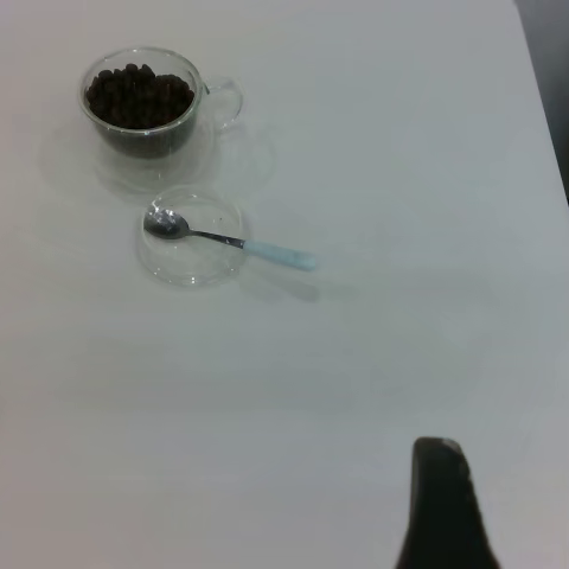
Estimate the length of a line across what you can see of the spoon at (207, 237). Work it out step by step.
True size ≈ 13.5 cm
Endpoints: (144, 217), (311, 270)
Apparent size = √((311 − 144)² + (270 − 217)²) = 175 px
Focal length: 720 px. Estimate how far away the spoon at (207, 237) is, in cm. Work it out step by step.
Distance = focal length × true size ÷ apparent size = 720 × 13.5 ÷ 175 = 55.5 cm
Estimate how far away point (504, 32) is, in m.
0.688
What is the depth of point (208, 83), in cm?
63.2
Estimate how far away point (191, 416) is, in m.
0.480
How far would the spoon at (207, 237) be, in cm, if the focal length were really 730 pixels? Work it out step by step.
Distance = focal length × true size ÷ apparent size = 730 × 13.5 ÷ 175 = 56.3 cm
